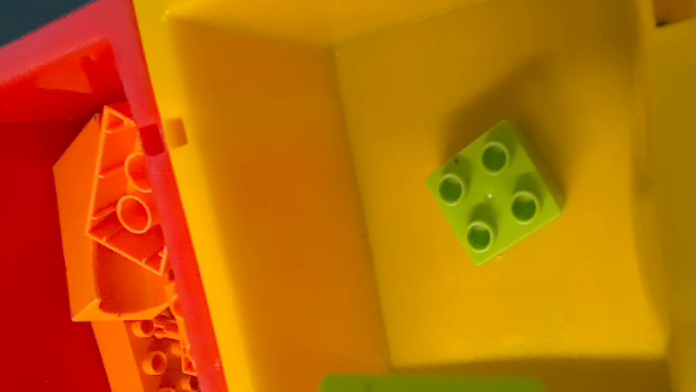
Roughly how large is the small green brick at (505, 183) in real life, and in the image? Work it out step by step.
Physical span ≈ 3.1 cm
Endpoints: (446, 220), (539, 163)
Apparent span = √((539 - 446)² + (220 - 163)²) = 109 px
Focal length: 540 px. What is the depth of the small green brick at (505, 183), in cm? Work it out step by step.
Distance = focal length × physical span / apparent span = 540 × 3.1 / 109 = 15.4 cm
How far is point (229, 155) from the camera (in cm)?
13.7
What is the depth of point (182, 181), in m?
0.131
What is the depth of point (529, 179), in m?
0.157
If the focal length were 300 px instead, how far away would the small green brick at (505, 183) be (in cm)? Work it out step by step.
Distance = focal length × physical span / apparent span = 300 × 3.1 / 109 = 8.5 cm
